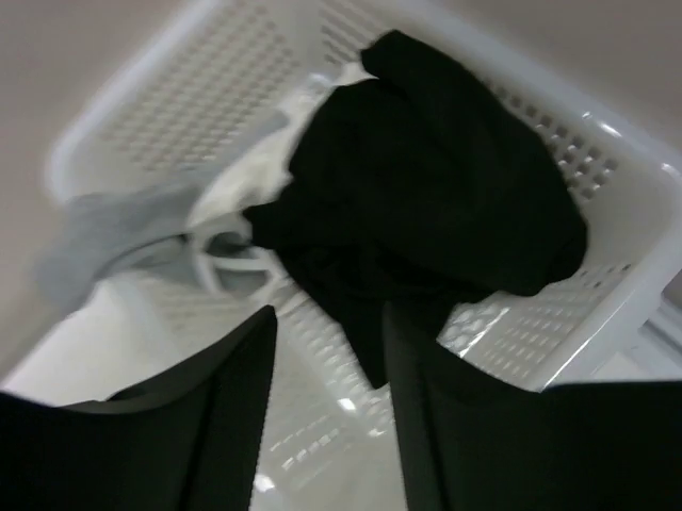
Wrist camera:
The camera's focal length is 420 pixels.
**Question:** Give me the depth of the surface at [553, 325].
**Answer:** 23 cm.

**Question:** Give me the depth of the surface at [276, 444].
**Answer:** 31 cm.

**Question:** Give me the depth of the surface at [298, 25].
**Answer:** 35 cm.

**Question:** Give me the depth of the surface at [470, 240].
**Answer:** 23 cm.

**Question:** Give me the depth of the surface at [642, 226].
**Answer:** 20 cm.

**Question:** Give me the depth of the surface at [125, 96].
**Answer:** 30 cm.

